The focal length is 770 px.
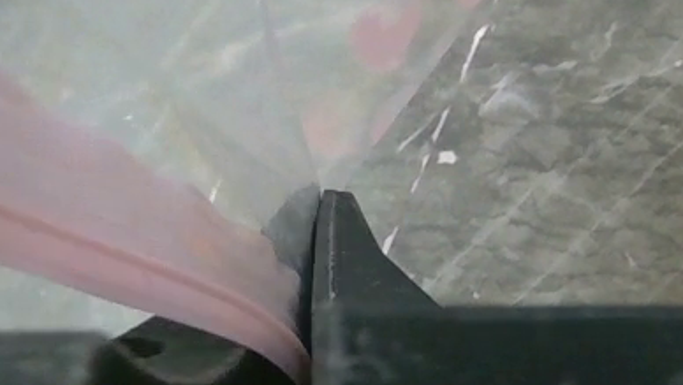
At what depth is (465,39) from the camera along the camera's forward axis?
34.4cm

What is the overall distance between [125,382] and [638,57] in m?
0.32

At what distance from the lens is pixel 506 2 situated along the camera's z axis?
0.34 m

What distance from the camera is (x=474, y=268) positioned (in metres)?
0.33

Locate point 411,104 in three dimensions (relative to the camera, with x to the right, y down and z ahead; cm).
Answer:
(3.2, -4.0, 34.5)

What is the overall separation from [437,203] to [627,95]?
3.67 inches

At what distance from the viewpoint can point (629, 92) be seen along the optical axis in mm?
321

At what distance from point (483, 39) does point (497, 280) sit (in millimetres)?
107

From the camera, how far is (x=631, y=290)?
30.9 cm

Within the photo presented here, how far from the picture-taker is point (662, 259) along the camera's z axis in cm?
30.8

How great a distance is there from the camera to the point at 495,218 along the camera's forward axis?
0.33m

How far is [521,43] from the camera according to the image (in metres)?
0.34

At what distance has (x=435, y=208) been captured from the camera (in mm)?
336

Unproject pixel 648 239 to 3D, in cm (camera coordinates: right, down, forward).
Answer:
(12.4, 1.9, 31.0)

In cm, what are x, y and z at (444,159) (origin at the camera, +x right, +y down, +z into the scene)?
(4.6, -1.5, 33.9)

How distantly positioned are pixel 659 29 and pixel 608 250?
98 millimetres

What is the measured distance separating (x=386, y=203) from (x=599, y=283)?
95mm
